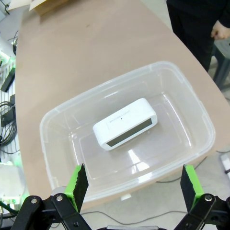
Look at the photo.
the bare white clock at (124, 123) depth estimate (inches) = 13.8
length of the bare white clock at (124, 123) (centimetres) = 13.1
